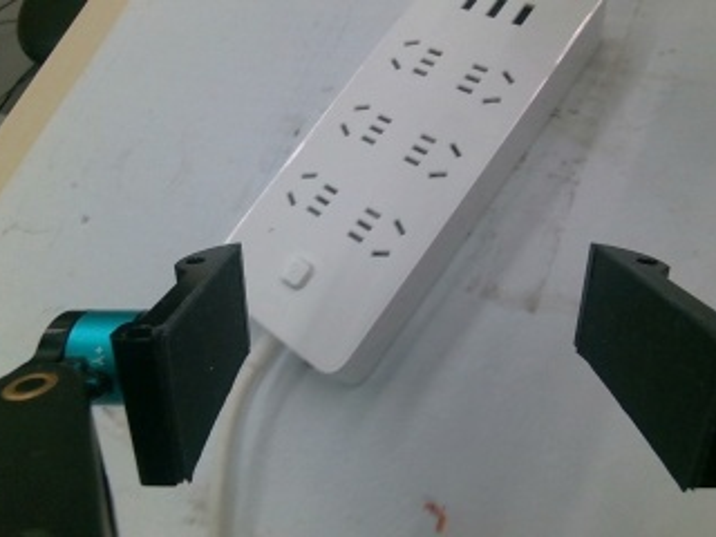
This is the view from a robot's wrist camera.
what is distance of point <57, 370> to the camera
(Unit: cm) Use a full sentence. Point <57, 370> has a depth from the camera of 7.0 centimetres.
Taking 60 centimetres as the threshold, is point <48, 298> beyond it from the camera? Nope
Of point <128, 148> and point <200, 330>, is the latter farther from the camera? Nope
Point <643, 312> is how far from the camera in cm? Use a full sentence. The photo places point <643, 312> at a depth of 8.7 centimetres.
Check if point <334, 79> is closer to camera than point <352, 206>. Nope
